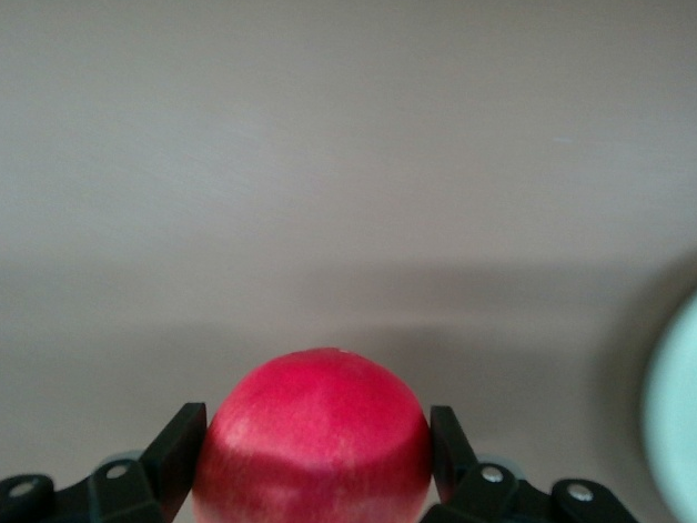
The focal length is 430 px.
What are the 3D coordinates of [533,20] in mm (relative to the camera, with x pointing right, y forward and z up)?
(117, 268, 152)

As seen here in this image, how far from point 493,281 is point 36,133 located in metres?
0.319

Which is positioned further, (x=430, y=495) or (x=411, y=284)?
(x=411, y=284)

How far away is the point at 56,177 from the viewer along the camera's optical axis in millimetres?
287

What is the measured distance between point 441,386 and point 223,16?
281 millimetres

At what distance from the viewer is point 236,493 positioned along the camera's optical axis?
0.121 m

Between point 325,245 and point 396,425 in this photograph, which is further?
point 325,245

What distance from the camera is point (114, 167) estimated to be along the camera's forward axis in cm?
28.5

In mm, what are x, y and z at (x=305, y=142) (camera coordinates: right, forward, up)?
(-28, 279, 77)

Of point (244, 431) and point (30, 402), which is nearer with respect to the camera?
point (244, 431)

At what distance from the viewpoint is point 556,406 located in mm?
285

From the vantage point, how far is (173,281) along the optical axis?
0.289m

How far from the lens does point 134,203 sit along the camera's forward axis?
0.286 meters

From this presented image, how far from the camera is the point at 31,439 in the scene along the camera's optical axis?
0.300 metres

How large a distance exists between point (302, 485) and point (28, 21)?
13.21 inches

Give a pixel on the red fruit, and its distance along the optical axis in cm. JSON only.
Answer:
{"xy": [314, 439], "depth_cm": 12.4}

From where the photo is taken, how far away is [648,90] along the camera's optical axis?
0.881 ft

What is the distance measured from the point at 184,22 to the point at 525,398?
0.333 m
